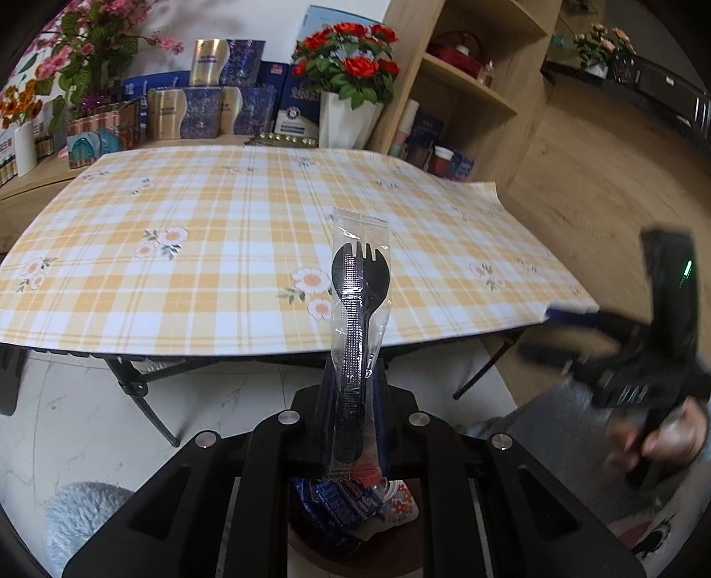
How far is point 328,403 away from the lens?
0.271 feet

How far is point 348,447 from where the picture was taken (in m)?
0.10

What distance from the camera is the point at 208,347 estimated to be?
185 millimetres

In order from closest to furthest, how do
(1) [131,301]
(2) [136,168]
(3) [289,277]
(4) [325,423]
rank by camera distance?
(4) [325,423], (1) [131,301], (3) [289,277], (2) [136,168]

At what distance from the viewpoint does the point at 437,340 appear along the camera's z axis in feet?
0.87

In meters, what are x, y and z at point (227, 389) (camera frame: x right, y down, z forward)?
(-0.328, 0.245, 0.631)

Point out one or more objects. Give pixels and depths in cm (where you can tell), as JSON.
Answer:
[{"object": "brown trash bin", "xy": [306, 549]}, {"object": "wooden shelf", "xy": [464, 86], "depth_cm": 64.1}, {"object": "clear wrapper", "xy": [359, 285]}, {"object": "yellow plaid cloth", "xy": [221, 249], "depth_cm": 26.6}]

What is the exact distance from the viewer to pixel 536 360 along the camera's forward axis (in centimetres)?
14.4

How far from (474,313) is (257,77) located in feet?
2.80

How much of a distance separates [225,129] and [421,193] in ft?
2.10

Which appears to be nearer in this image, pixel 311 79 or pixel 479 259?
pixel 479 259

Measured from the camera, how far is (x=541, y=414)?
29.1 cm

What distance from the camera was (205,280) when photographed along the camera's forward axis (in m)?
0.23

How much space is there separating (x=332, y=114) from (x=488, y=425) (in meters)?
0.81

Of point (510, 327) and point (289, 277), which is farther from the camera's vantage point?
point (510, 327)

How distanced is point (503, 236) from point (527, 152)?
0.52 meters

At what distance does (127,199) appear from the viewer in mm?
284

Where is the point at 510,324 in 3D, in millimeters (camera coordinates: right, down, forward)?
(208, 38, 319)
